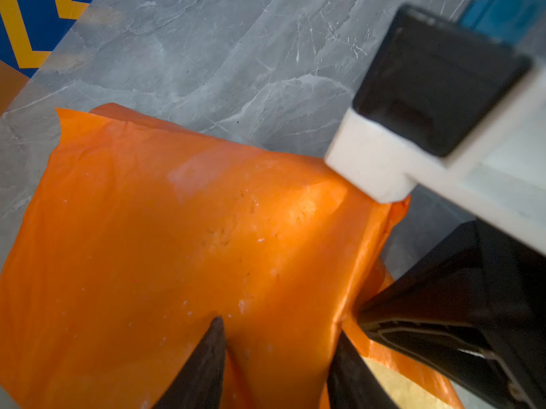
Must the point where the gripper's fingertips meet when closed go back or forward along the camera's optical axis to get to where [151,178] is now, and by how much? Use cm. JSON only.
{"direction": "forward", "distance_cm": 2.2}

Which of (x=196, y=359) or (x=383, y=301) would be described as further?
(x=383, y=301)

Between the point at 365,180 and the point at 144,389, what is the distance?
0.389 ft

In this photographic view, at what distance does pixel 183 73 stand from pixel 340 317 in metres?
0.255

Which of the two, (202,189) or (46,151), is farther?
(46,151)

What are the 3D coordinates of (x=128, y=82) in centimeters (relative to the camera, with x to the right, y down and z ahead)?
(-15.9, -12.6, 25.3)

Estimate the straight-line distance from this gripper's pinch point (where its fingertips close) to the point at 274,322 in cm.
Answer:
1.1

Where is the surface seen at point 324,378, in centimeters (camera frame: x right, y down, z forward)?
(1.7, 5.3, 7.5)

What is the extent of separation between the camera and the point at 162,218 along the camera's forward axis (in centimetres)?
11.1

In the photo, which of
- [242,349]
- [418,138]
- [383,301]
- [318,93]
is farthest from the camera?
[318,93]

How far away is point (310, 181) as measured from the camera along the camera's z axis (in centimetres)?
9.3

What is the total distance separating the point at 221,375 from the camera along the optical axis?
0.088 m

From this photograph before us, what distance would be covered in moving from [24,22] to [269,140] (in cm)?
36.6

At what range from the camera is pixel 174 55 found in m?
0.245

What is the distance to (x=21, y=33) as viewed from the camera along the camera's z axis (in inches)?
11.51

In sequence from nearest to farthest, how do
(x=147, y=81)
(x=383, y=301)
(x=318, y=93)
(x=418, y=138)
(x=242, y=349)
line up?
(x=418, y=138), (x=242, y=349), (x=383, y=301), (x=318, y=93), (x=147, y=81)

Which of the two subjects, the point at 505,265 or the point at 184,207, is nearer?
the point at 505,265

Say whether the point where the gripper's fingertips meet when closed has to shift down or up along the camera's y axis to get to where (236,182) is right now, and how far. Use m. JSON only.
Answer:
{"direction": "up", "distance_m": 0.059}

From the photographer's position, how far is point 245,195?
101 millimetres

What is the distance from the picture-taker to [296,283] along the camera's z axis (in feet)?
0.289

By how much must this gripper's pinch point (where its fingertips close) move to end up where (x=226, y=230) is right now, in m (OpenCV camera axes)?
(-0.021, -0.039, 0.007)

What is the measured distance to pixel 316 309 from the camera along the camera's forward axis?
81 mm

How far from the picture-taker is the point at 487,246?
0.277 feet

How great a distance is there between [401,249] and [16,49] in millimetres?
493

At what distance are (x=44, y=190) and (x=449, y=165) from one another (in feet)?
0.642

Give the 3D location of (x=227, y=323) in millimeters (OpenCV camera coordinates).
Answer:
(-19, 46, 95)
